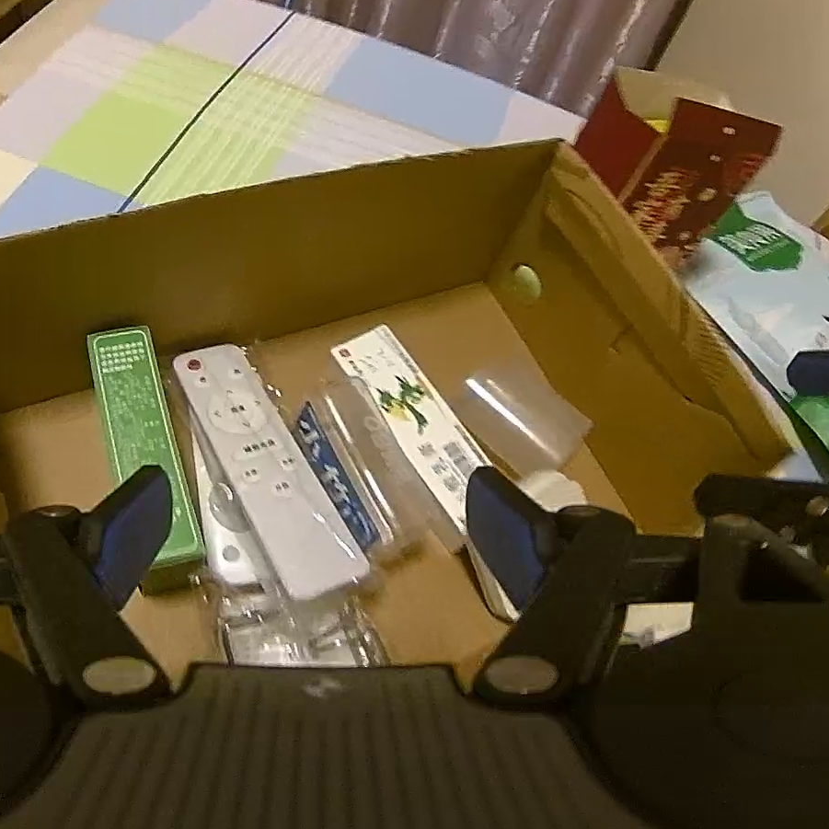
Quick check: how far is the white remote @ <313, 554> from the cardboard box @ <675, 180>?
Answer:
0.31 m
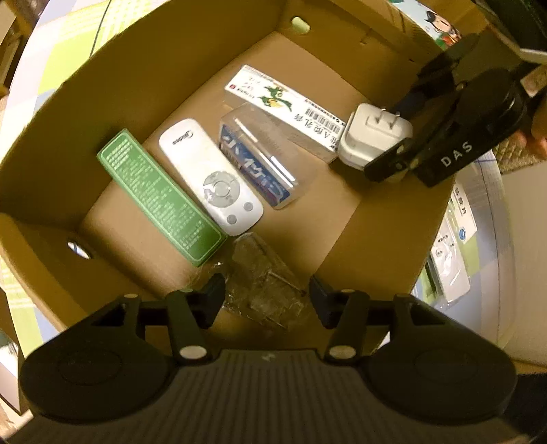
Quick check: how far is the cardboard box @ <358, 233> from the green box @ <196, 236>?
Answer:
0.13 m
